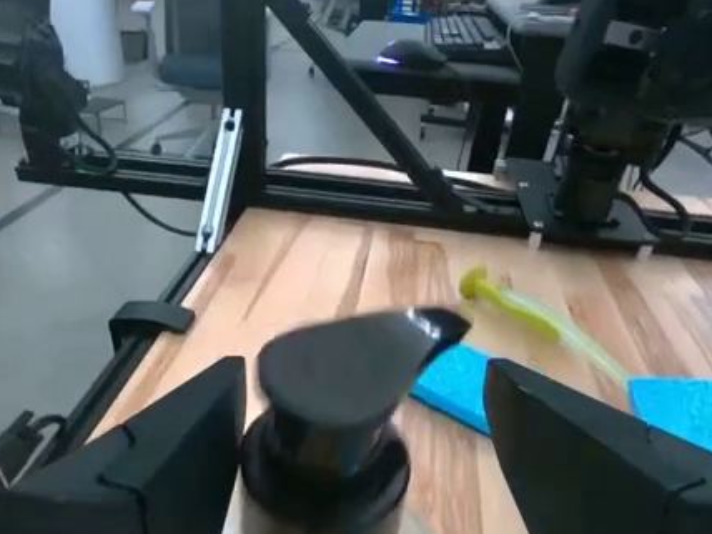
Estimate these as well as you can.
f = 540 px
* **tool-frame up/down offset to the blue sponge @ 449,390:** 0.132m down
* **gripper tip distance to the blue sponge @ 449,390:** 0.265m
